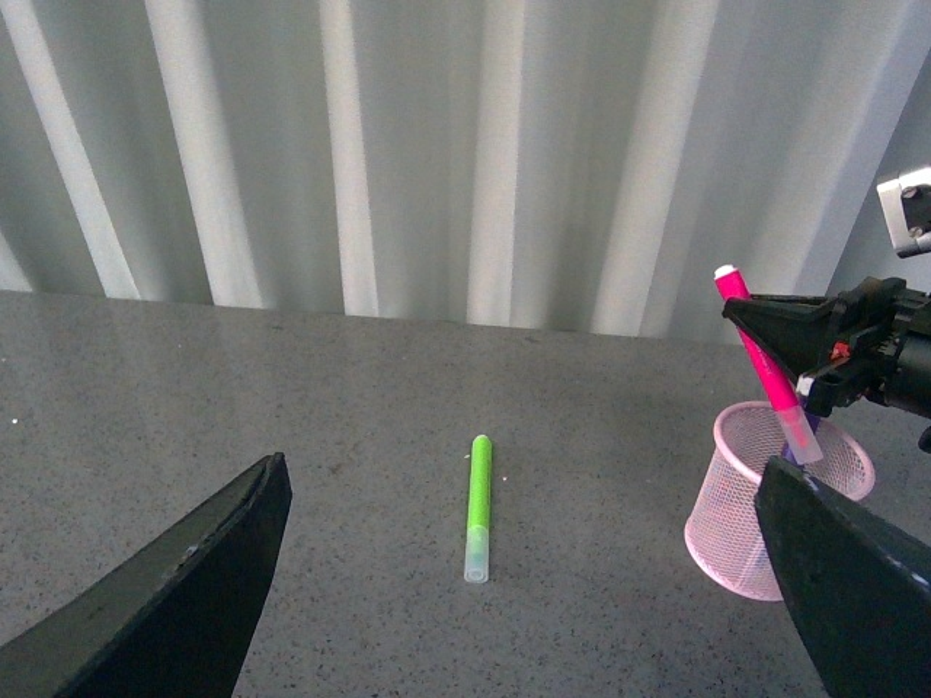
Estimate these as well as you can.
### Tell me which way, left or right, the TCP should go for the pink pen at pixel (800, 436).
Right

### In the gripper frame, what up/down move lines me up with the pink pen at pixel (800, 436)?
Down by 14.2 cm

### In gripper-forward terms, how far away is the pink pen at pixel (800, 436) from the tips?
19.4 cm

